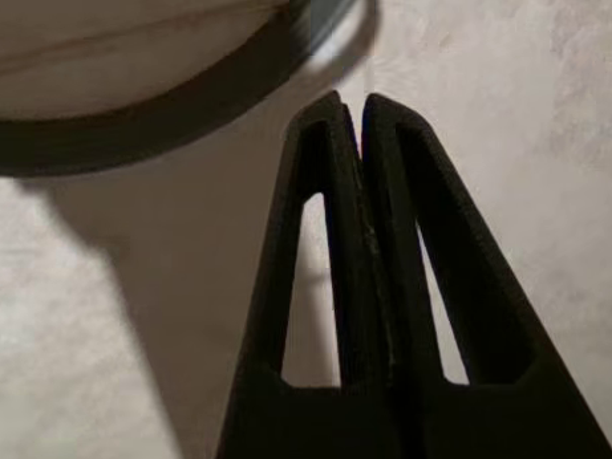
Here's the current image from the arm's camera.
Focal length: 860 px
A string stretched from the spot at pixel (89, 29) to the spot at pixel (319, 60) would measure 8.7 cm.
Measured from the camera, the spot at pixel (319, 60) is 32.3 cm away.
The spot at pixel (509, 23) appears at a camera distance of 34.0 cm.
